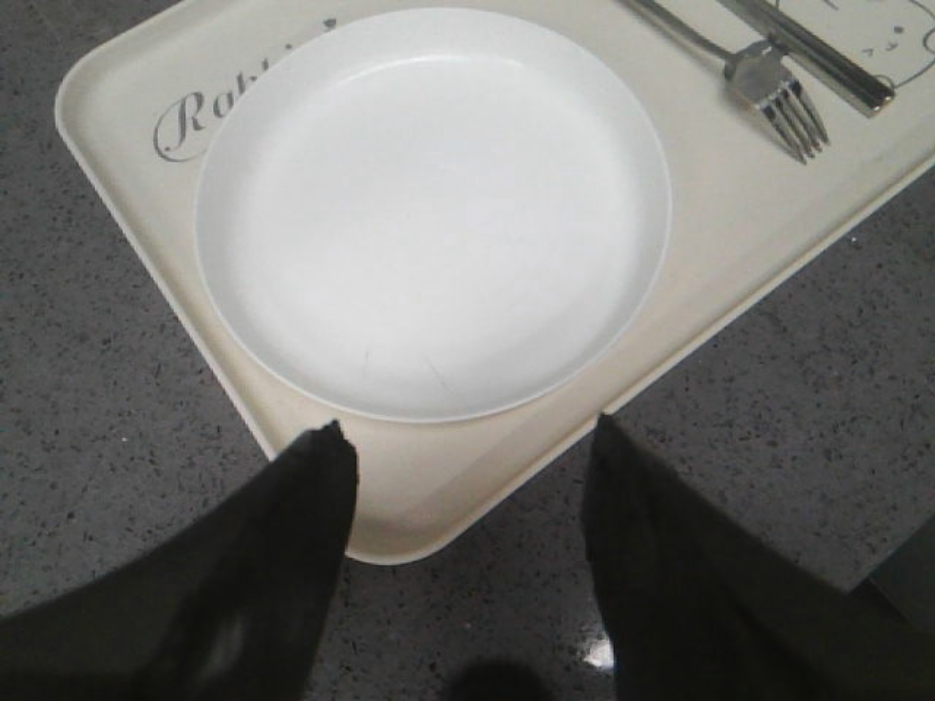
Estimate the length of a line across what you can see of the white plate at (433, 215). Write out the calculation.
True span ≈ 18.4 cm
Opposite edges: (196, 215), (669, 215)
Span in pixels = 669 − 196 = 473 px
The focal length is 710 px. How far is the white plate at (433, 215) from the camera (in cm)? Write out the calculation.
Distance from the camera = focal length × true span ÷ span in pixels = 710 × 18.4 ÷ 473 = 27.6 cm
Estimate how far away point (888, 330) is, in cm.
26.9
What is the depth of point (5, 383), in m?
0.28
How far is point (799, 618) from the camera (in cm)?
6.9
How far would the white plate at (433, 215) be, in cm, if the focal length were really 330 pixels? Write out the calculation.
Distance from the camera = focal length × true span ÷ span in pixels = 330 × 18.4 ÷ 473 = 12.8 cm
